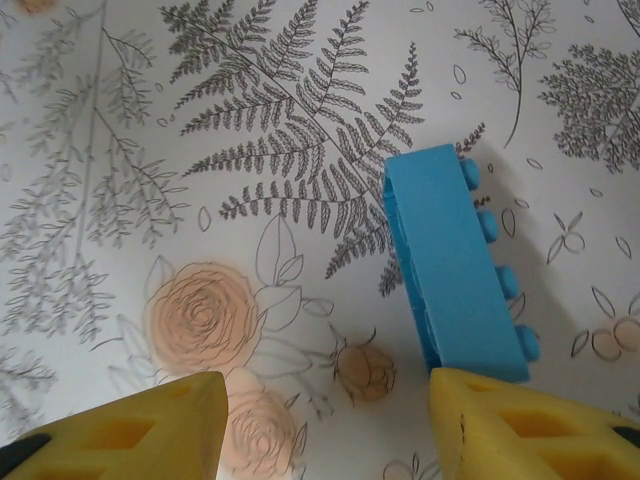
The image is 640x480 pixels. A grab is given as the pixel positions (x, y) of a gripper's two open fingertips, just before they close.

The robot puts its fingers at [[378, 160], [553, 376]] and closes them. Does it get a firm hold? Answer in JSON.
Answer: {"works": true}

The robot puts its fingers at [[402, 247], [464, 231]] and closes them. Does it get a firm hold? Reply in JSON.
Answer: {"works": false, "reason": "too_narrow"}

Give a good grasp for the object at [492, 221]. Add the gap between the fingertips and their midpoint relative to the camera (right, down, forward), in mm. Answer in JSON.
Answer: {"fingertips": [[367, 288], [518, 254]], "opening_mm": 48, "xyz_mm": [37, 10, 121]}

